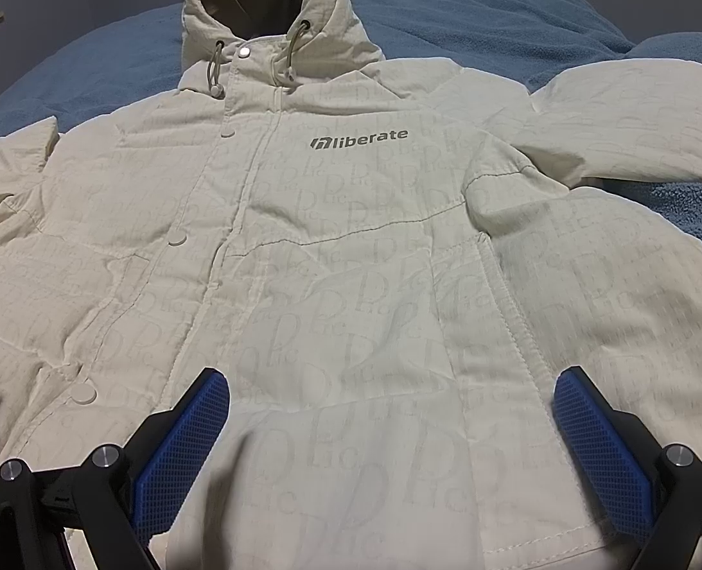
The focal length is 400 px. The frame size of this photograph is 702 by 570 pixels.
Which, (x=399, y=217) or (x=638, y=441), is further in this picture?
(x=399, y=217)

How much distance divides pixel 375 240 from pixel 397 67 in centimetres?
23.0

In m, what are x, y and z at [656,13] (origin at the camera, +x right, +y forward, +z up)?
(1.503, 1.208, 1.375)

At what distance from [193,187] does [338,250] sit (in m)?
0.113

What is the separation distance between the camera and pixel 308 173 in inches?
9.58

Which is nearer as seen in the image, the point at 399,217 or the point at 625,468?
the point at 625,468

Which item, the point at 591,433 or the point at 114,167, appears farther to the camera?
the point at 114,167

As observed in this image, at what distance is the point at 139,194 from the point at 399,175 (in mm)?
181

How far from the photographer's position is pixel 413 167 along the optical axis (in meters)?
0.249

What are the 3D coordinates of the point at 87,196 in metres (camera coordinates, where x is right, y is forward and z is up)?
(-0.204, 0.252, 0.064)

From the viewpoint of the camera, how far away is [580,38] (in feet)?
1.475

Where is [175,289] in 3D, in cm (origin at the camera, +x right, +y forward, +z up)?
(-9.9, 21.1, -0.3)

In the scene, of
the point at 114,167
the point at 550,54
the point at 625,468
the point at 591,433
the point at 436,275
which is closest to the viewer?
the point at 625,468

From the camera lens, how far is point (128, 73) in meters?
0.434

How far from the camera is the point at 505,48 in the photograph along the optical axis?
45.1 centimetres

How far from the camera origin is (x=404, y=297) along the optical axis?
7.45 inches

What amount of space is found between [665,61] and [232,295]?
40.6 centimetres

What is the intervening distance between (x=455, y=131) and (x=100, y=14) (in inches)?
98.17

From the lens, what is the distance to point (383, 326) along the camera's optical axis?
17.9cm

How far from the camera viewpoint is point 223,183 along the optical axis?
24.7cm

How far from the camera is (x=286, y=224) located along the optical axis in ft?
0.779

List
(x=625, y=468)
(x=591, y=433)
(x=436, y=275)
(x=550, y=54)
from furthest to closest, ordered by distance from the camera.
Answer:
(x=550, y=54)
(x=436, y=275)
(x=591, y=433)
(x=625, y=468)

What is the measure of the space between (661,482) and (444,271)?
5.85 inches
